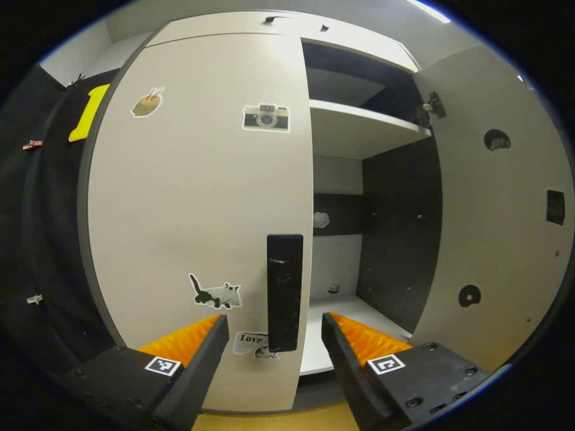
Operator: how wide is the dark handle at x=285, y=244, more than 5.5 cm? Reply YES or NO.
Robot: NO
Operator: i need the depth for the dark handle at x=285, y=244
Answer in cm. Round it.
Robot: 17
